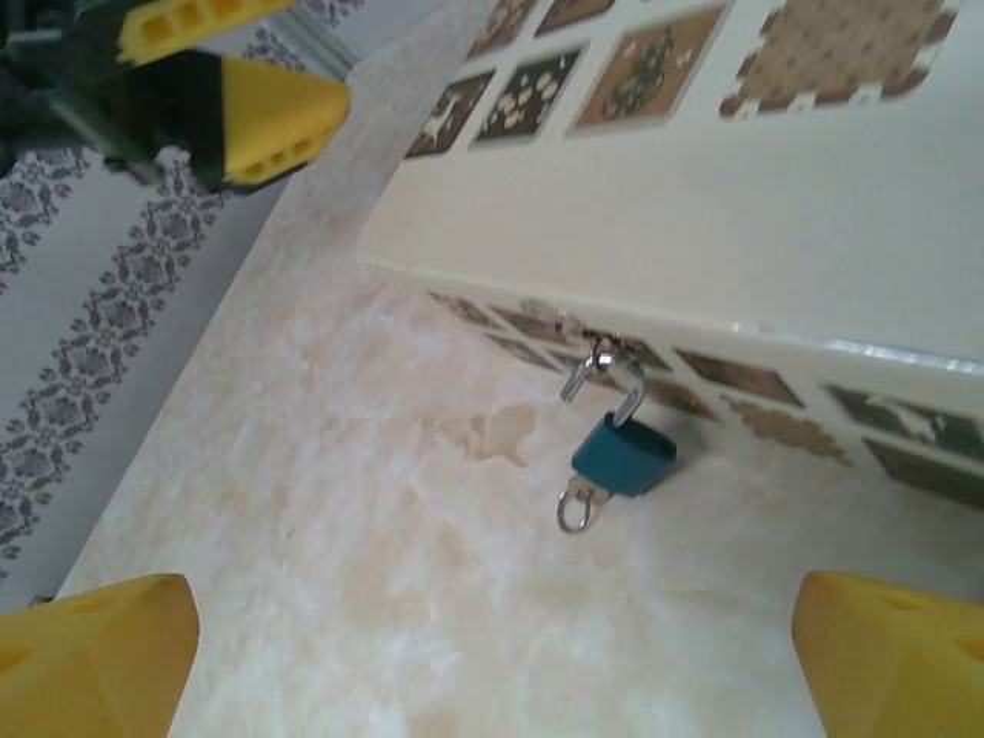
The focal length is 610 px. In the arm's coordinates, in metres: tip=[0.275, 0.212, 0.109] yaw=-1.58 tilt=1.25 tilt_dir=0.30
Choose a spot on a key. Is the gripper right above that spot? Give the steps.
Key: pixel (575, 506)
Going straight down, the gripper lands at: (754, 697)
Gap right in the image ≈ -0.046 m
Gap up in the image ≈ 0.068 m
Image right, in the arm's axes = (cos(yaw), sin(yaw)) = (cos(-1.58), sin(-1.58)) = (-0.009, -1.000)
Image up, in the arm's axes = (-sin(yaw), cos(yaw)) = (1.000, -0.009)
Move = gap right × image right + gap up × image up = -0.046 × (-0.009, -1.000) + 0.068 × (1.000, -0.009) = (0.068, 0.045) m
New position = tip + move = (0.275, 0.212) + (0.068, 0.045) = (0.343, 0.257) m
Length of the move = √(0.068² + 0.045²) = 0.082 m
Lined up (within 0.02 m)? 0.082 ≥ 0.02, so no
